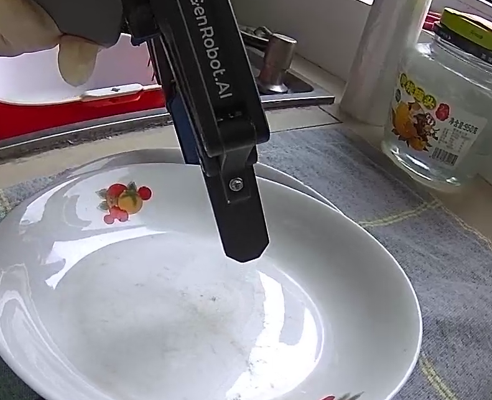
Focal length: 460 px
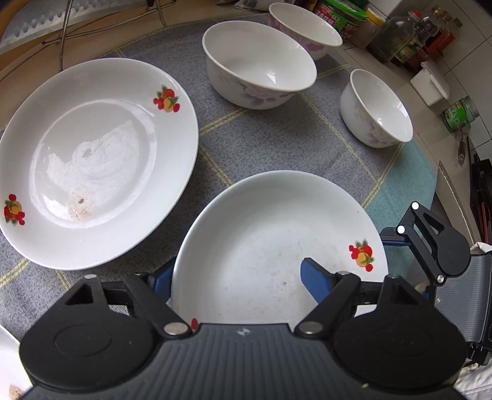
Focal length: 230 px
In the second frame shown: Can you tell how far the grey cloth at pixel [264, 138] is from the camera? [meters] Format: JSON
{"estimate_m": 0.204}
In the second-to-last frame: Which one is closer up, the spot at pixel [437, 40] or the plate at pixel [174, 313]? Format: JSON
{"estimate": "plate at pixel [174, 313]"}
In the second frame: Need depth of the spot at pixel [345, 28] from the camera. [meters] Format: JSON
{"estimate_m": 0.298}
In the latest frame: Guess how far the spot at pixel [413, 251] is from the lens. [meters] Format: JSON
{"estimate_m": 0.161}
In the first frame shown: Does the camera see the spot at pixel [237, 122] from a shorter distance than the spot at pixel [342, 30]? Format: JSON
{"estimate": true}
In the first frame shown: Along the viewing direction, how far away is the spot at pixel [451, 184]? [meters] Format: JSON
{"estimate_m": 0.380}
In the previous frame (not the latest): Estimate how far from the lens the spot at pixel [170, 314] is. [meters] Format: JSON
{"estimate_m": 0.163}
